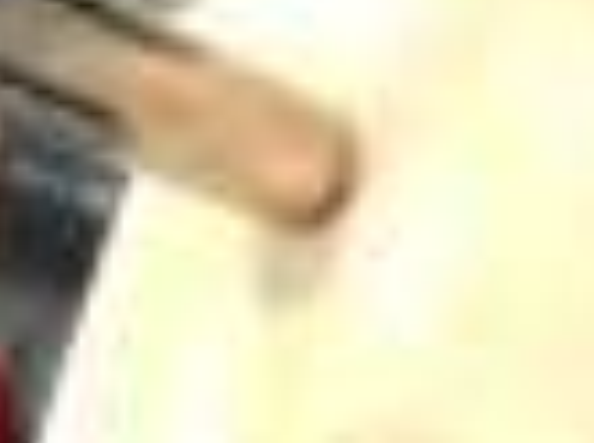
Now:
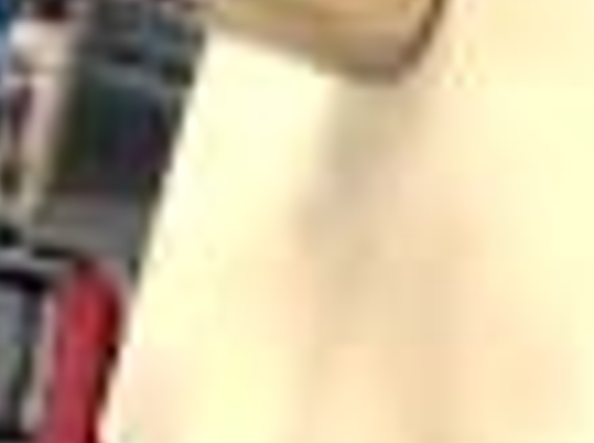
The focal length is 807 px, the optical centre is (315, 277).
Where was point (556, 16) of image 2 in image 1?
[438, 201]
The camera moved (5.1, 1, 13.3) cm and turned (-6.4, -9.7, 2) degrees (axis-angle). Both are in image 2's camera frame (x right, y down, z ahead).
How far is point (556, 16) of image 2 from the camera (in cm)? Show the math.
Match in image 1: (438, 201)
Lens distortion: too large to triangulate
Depth by eye ≈ 34.4 cm
